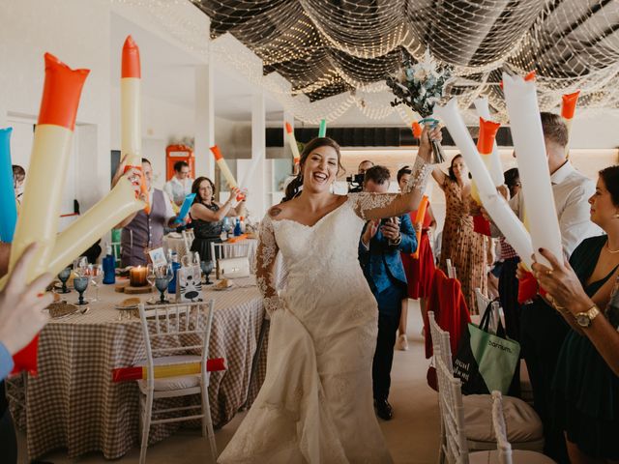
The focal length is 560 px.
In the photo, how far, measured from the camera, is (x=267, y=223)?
254cm

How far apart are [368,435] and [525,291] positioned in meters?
0.99

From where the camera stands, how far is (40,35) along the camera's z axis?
4695 mm

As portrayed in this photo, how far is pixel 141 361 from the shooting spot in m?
2.96

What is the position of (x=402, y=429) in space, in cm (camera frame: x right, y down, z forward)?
(56, 119, 335)

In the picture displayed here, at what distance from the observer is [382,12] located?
5727mm

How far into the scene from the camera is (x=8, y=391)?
131 inches

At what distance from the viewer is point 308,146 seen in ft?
8.49

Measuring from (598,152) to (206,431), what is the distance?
48.0ft

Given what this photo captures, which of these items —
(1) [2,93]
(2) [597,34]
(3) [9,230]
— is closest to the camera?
(3) [9,230]

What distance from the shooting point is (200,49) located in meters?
7.33

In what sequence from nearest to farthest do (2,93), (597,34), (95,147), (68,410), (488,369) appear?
(488,369) → (68,410) → (2,93) → (95,147) → (597,34)

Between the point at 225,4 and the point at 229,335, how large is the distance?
5463 millimetres

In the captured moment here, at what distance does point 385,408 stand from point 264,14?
474 cm

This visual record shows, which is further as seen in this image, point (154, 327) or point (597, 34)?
point (597, 34)

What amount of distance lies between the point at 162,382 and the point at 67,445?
2.11 ft

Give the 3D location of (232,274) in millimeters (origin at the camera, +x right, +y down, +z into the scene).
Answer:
(-558, 305, 4031)

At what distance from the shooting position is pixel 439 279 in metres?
3.29

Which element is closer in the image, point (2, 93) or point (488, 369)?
point (488, 369)

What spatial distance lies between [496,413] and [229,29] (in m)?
6.99

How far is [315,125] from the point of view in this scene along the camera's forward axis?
15469 mm

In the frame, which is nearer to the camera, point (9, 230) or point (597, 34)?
point (9, 230)

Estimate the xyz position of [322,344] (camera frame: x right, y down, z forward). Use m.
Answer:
(0.06, 0.49, 2.43)
